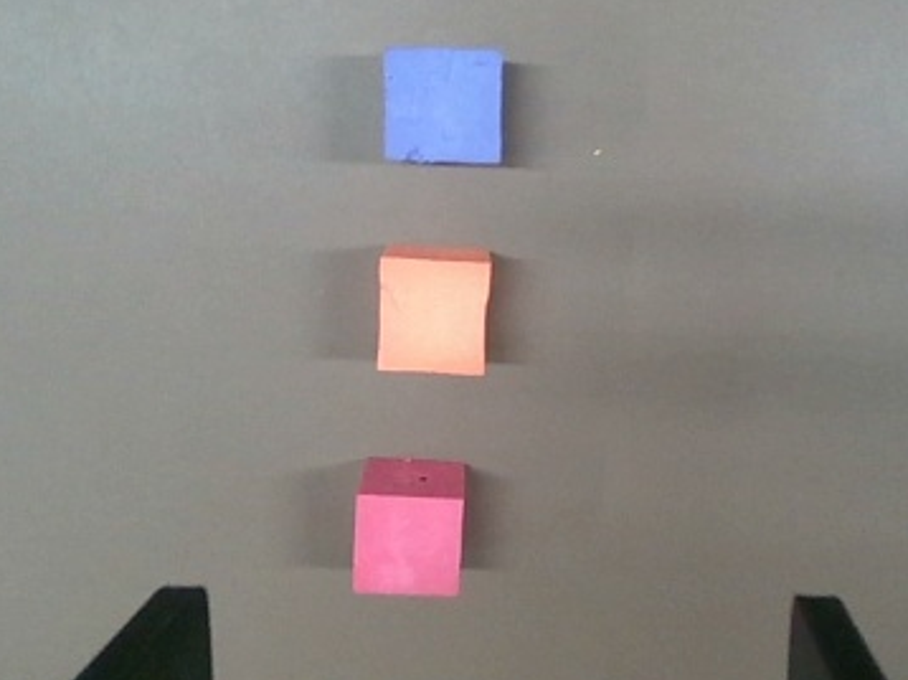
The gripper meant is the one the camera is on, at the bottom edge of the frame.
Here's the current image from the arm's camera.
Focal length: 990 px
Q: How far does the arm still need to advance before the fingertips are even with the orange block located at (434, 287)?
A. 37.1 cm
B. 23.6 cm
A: A.
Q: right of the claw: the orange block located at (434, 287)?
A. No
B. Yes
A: A.
